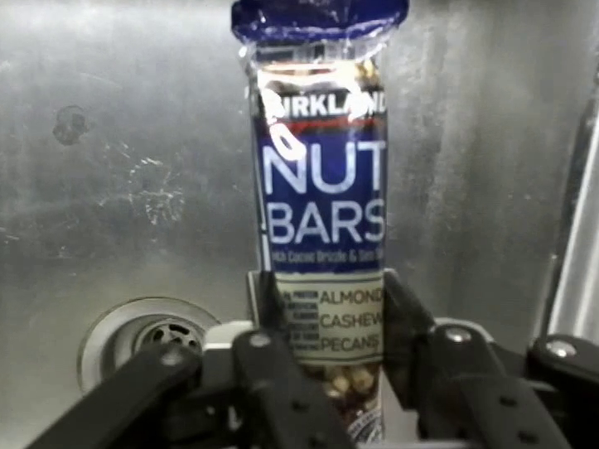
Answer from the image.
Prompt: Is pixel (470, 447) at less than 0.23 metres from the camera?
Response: yes

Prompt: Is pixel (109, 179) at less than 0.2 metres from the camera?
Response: no

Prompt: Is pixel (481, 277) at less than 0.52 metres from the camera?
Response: yes

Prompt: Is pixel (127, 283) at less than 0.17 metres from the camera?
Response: no

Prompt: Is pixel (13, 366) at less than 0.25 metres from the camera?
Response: no

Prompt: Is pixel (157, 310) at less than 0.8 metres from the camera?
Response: yes

